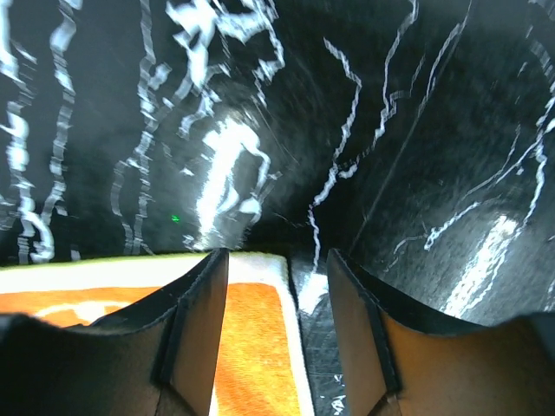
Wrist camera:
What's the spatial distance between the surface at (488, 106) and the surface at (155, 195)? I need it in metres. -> About 0.15 metres apart.
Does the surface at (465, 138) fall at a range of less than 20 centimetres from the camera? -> yep
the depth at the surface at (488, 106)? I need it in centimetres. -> That's 12 centimetres.
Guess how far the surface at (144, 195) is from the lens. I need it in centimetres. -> The camera is 17 centimetres from the surface at (144, 195).
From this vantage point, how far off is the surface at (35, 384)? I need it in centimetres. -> It's roughly 4 centimetres from the lens.
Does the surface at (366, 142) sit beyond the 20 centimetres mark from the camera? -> nope
